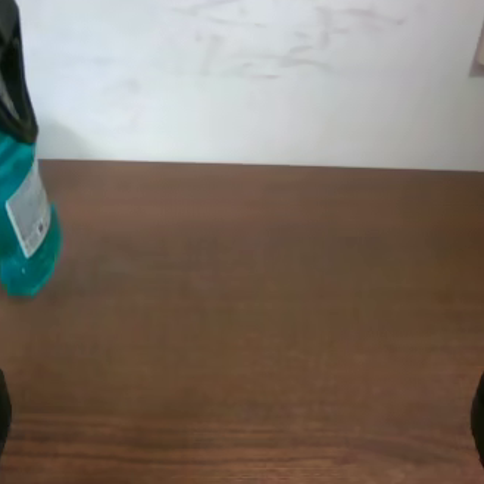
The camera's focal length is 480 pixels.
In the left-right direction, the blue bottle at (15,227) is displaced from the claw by 160 mm left.
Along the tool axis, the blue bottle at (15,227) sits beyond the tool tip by 232 mm.
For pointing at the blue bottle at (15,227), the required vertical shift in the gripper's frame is down.
